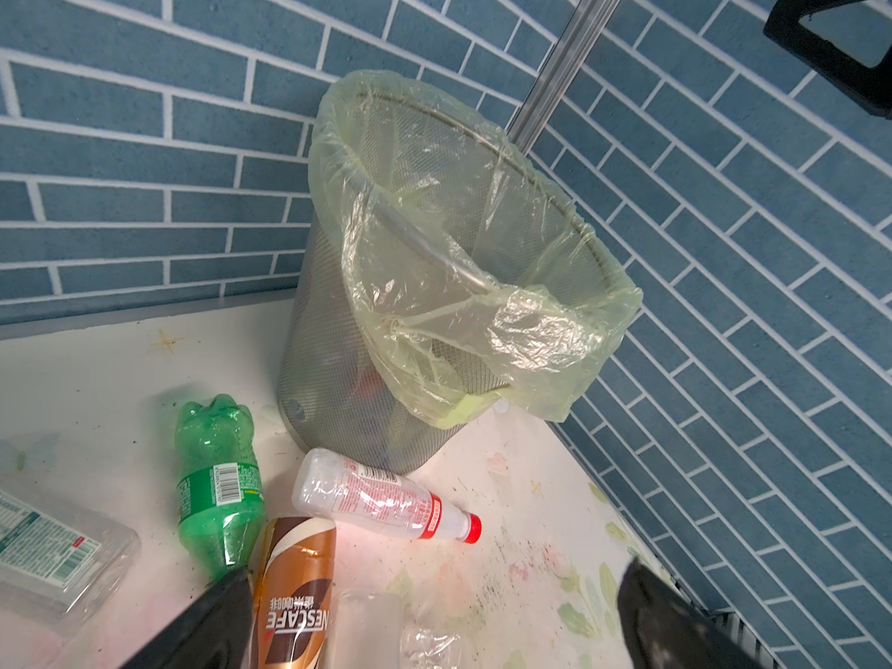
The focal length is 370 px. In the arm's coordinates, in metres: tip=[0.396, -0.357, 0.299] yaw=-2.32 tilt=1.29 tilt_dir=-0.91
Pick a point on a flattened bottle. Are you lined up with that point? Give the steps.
Flattened bottle: pixel (10, 538)
Where the gripper would land if it went straight down: below the image
Gap right in the image ≈ -0.167 m
Gap up in the image ≈ 0.065 m
Image right, in the arm's axes = (cos(yaw), sin(yaw)) = (cos(-2.32), sin(-2.32)) = (-0.681, -0.732)
Image up, in the arm's axes = (-sin(yaw), cos(yaw)) = (0.732, -0.681)
Move = gap right × image right + gap up × image up = -0.167 × (-0.681, -0.732) + 0.065 × (0.732, -0.681) = (0.161, 0.078) m
New position = tip + move = (0.396, -0.357) + (0.161, 0.078) = (0.557, -0.279) m
Distance to move = √(0.161² + 0.078²) = 0.179 m
Lined up (within 0.02 m)? 0.179 ≥ 0.02, so no
